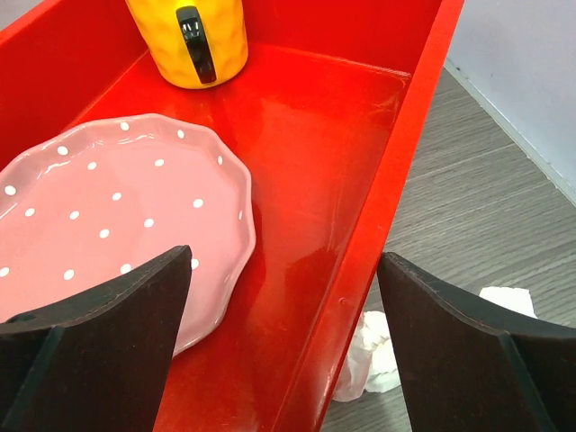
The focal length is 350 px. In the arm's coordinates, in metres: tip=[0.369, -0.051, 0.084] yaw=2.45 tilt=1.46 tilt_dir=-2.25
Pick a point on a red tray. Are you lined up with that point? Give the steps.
Red tray: pixel (322, 126)
Where the gripper would land if it went straight down: (294, 309)
Offset right in the picture ~ 0.023 m
Offset up in the picture ~ 0.141 m
Picture right, in the arm's axes = (cos(yaw), sin(yaw)) = (cos(2.45), sin(2.45)) = (-0.770, 0.638)
Picture up, in the arm's axes = (-sin(yaw), cos(yaw)) = (-0.638, -0.770)
Move = offset right * picture right + offset up * picture up = 0.023 * (-0.770, 0.638) + 0.141 * (-0.638, -0.770) = (-0.108, -0.094) m
New position = tip + move = (0.369, -0.051) + (-0.108, -0.094) = (0.261, -0.145) m
Distance to move = sqrt((-0.108)**2 + (-0.094)**2) = 0.143 m
Lined up (within 0.02 m)? 0.143 >= 0.02, so no
